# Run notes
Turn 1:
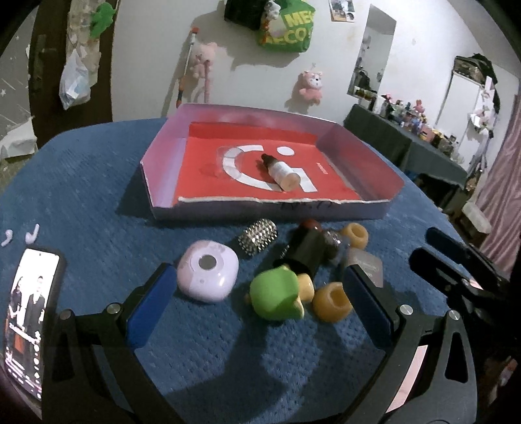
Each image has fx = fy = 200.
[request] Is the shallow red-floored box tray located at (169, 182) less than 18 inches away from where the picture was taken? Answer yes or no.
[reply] yes
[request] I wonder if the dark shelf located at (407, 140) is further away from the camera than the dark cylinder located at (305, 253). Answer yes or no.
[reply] yes
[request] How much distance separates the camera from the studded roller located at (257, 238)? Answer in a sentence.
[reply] I'd say 6.8 inches.
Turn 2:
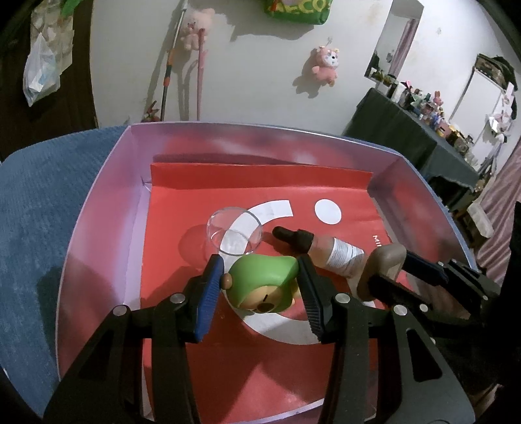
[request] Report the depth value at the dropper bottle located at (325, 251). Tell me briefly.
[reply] 5.9 inches, roughly.
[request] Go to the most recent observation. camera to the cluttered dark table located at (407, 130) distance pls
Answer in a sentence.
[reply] It's 33.0 inches away.
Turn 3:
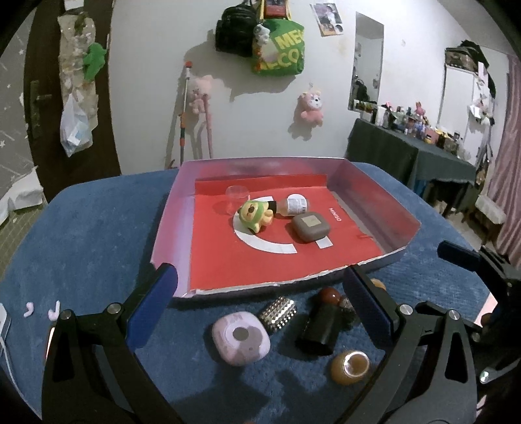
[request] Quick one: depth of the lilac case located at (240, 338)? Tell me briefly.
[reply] Roughly 5.6 inches from the viewpoint.
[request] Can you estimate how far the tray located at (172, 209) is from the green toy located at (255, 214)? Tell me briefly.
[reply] Best guess: 4.3 inches.
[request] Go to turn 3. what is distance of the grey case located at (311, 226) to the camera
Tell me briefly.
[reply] Depth: 10.8 inches.
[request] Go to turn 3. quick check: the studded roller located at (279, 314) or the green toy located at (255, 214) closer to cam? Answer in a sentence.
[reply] I'd say the studded roller.
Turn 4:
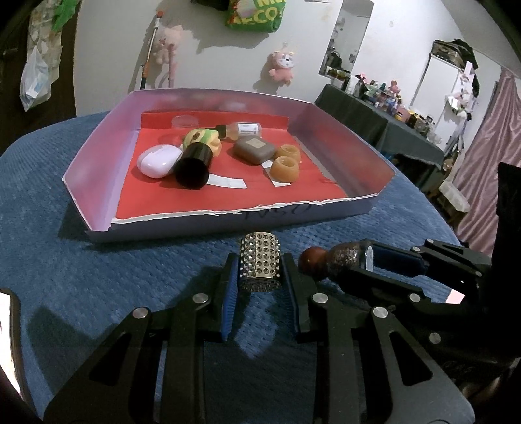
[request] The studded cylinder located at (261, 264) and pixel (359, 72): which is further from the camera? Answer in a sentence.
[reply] Pixel (359, 72) is farther.
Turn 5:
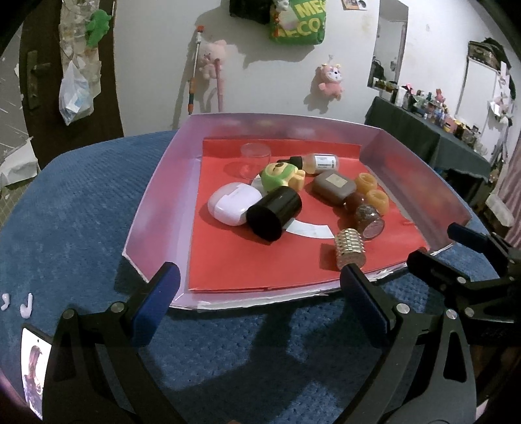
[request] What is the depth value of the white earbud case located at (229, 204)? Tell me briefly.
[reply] Depth: 7.1 inches.
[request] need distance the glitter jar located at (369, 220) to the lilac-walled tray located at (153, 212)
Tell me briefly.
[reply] About 7.4 inches apart.
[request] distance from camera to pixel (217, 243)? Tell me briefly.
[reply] 6.8 inches from the camera.
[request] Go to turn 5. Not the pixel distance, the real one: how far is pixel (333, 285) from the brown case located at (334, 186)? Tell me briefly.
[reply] Roughly 4.7 inches.
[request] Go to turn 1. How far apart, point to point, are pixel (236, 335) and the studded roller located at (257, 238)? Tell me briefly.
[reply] Just about 3.3 inches.
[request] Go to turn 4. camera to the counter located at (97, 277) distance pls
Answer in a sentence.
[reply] The camera is 4.3 inches from the counter located at (97, 277).
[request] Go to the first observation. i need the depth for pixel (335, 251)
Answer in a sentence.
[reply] I'd estimate 7.1 inches.
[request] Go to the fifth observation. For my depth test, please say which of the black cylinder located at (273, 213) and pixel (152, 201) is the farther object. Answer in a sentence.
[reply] The black cylinder located at (273, 213) is further.
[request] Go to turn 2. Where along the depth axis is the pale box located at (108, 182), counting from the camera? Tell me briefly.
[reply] 4.1 inches, roughly.
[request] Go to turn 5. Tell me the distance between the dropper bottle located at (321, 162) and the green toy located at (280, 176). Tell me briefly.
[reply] Roughly 3.3 inches.
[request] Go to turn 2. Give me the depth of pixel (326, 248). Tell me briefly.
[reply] Looks like 5.9 inches.
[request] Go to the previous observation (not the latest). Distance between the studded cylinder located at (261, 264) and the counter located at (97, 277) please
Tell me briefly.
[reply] 5.0 inches or so.
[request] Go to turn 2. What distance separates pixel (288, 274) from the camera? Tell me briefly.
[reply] 4.1 inches from the camera.
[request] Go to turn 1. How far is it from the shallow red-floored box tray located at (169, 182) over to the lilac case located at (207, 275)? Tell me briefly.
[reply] About 5.9 inches, straight-line.
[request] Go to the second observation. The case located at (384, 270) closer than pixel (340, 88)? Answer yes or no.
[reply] yes
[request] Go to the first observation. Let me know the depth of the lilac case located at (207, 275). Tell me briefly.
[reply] Roughly 5.4 inches.
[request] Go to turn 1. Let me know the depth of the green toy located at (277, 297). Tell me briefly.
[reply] About 5.0 inches from the camera.
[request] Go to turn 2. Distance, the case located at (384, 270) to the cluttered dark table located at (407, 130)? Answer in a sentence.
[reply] It's about 44.7 inches.
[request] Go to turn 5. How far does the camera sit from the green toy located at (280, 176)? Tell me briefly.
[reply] About 8.1 inches.
